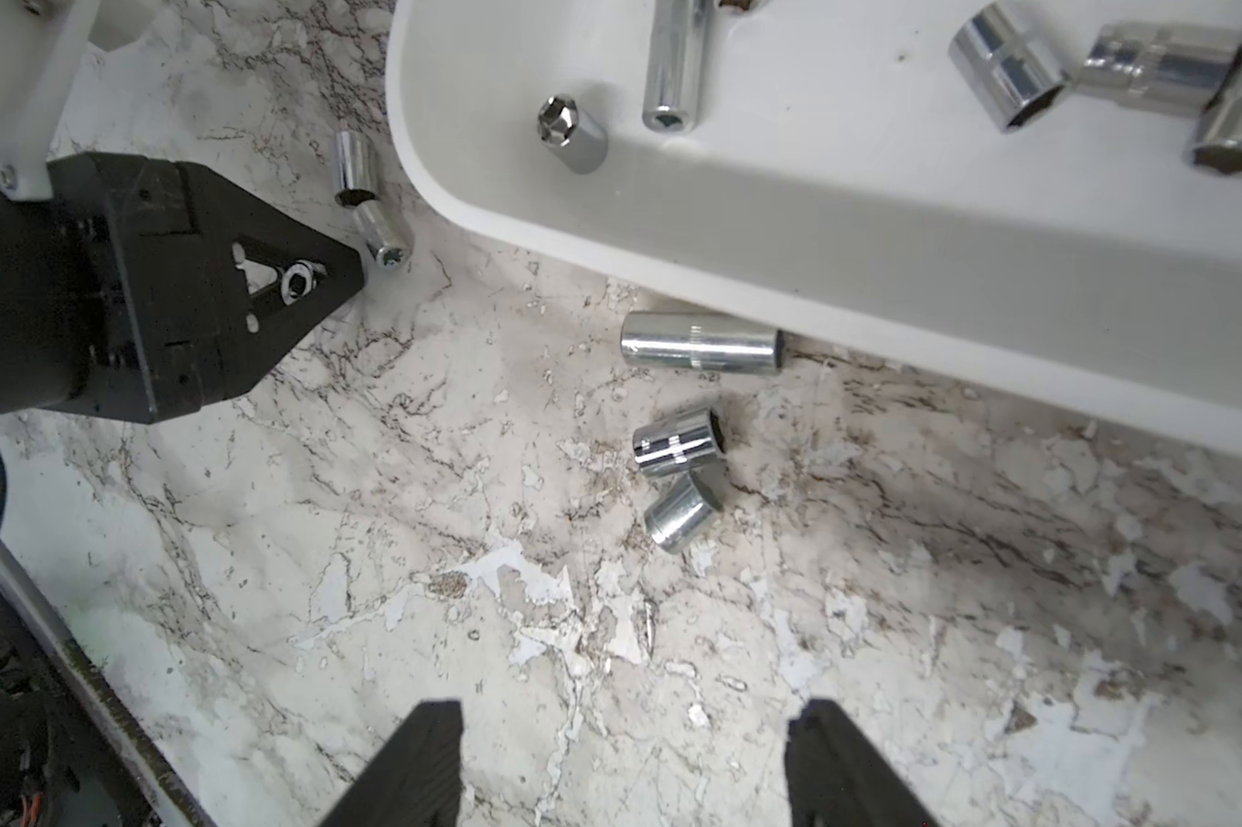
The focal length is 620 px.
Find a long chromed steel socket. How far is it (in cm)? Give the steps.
Pixel: (691, 341)
Edge pixels: (620, 335), (784, 347)
Size in pixels = sqrt((784 - 620)**2 + (347 - 335)**2) = 164 px
Actual size ~ 4.9 cm
Distance from the camera = focal length * actual size / size in pixels = 620 * 4.9 / 164 = 18.5 cm
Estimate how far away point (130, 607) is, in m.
0.316
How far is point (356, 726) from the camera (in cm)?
24.4
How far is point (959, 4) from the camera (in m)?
0.166
